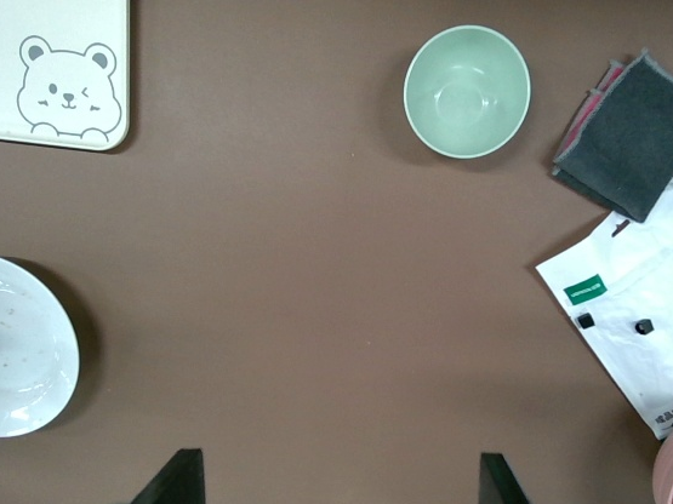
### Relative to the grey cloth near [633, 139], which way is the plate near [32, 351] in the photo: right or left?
Left.

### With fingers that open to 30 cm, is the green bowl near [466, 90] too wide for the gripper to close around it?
No.

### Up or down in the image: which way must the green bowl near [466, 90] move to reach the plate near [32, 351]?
Down.

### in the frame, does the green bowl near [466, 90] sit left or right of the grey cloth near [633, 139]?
Left.

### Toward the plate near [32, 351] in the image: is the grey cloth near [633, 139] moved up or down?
Down.

